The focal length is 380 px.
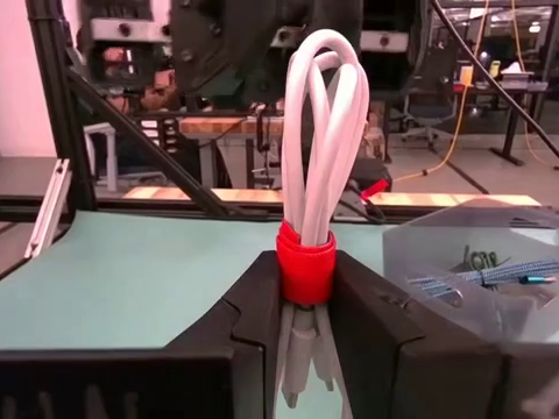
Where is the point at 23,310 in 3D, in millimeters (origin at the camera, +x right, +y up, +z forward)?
(-262, -103, 382)

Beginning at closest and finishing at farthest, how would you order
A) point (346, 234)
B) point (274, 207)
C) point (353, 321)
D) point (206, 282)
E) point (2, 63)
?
point (353, 321), point (206, 282), point (346, 234), point (274, 207), point (2, 63)

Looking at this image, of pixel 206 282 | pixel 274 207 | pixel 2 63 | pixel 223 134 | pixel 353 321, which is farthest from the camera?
pixel 2 63

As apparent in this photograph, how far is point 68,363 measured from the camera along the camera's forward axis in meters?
0.033

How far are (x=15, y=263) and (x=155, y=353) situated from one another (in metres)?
0.553

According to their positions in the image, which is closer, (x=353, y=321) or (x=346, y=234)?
(x=353, y=321)

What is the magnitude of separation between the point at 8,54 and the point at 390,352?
4.561 m

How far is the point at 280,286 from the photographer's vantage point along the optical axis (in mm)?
91

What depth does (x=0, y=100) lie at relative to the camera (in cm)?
370.0

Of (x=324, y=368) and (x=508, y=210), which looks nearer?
(x=324, y=368)

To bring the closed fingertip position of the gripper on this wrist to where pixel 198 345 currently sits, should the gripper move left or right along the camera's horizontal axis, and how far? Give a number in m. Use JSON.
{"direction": "left", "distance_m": 0.021}

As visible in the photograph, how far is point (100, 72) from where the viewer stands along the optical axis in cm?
18.9

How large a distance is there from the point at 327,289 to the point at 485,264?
40.2 cm

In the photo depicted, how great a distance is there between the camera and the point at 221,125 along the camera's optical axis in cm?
150.9

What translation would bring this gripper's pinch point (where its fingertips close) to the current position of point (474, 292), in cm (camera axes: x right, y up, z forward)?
(14.2, -4.7, 18.4)

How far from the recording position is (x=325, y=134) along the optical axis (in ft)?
0.288

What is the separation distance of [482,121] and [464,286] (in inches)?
175.31

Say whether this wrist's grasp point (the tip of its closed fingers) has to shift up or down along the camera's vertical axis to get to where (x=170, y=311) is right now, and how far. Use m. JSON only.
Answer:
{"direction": "down", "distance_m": 0.086}

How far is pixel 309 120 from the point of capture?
0.309ft

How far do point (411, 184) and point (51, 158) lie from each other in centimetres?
370.3

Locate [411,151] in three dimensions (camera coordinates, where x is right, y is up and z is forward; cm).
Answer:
(147.2, 64.5, 422.2)

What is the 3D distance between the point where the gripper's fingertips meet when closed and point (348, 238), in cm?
41.3

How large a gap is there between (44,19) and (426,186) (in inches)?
119.66

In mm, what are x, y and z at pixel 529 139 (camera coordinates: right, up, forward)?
(2762, 781, 4175)

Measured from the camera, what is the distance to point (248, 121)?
150.7cm

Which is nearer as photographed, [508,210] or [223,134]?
[508,210]

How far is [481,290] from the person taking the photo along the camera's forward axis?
0.946ft
